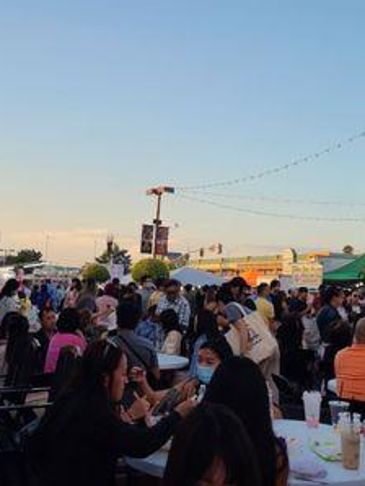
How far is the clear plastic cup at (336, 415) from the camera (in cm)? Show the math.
Opposite edges: (337, 399), (337, 428)
True size ≈ 21.4 cm
Size in pixels = 428 − 399 = 29 px
Focal length ≈ 600 px
Distance from the camera = focal length × true size ÷ size in pixels = 600 × 21.4 ÷ 29 = 442.8 cm
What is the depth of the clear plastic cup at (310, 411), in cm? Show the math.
Opposite edges: (312, 390), (311, 426)
True size ≈ 24.6 cm
Size in pixels = √((312 − 311)² + (426 − 390)²) = 36 px
Distance from the camera = focal length × true size ÷ size in pixels = 600 × 24.6 ÷ 36 = 410.0 cm
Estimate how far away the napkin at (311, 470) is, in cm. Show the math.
Opposite edges: (290, 471), (327, 471)
True size ≈ 19.7 cm
Size in pixels = 327 − 290 = 37 px
Distance from the camera = focal length × true size ÷ size in pixels = 600 × 19.7 ÷ 37 = 319.5 cm
